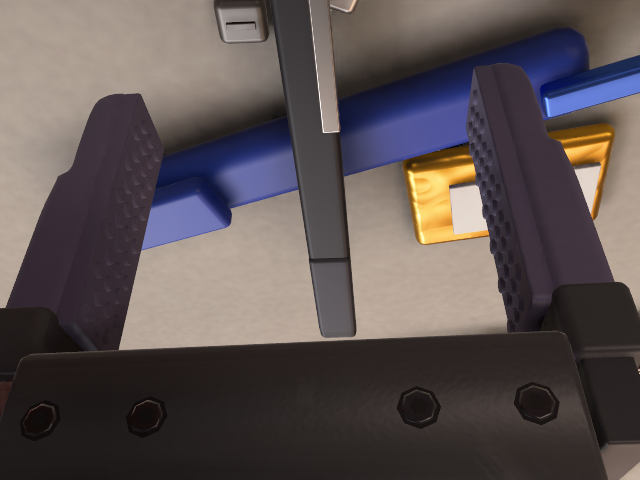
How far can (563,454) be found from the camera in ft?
0.202

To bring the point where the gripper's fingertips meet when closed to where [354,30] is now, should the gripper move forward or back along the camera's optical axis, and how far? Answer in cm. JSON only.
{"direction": "forward", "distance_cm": 3.8}

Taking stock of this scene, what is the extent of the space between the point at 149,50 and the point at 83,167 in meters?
0.074

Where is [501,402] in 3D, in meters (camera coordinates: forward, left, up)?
(0.065, -0.020, -0.018)

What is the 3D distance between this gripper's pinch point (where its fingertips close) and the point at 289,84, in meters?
0.029

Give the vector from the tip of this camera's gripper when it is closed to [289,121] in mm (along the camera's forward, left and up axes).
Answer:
(34, 6, 4)

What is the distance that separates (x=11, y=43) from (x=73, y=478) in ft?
0.481

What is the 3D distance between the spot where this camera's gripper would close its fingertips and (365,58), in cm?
5.5

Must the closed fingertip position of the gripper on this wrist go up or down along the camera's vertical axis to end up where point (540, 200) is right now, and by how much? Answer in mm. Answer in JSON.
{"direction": "down", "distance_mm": 22}

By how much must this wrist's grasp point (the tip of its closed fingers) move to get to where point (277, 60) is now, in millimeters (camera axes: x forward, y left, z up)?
(47, 10, 25)

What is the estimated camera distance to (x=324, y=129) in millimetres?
160

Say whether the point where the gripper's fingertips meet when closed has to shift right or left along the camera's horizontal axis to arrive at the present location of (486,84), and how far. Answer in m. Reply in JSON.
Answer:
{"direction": "right", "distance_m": 0.035}

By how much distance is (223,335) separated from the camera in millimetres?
318

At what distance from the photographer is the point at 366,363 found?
0.070 metres

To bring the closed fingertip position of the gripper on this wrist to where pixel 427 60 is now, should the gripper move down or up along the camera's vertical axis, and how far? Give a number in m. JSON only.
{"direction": "up", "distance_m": 0.025}

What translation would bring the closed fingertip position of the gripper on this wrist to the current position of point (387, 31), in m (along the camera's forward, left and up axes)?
(0.039, -0.022, 0.031)

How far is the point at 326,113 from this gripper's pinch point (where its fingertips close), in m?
0.030

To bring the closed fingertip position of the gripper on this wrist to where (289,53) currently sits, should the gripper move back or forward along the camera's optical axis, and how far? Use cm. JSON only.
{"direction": "forward", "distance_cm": 2.0}

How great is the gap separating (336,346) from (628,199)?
196mm

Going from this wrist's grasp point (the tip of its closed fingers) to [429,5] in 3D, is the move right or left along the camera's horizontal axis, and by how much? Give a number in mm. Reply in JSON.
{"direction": "right", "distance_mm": 32}
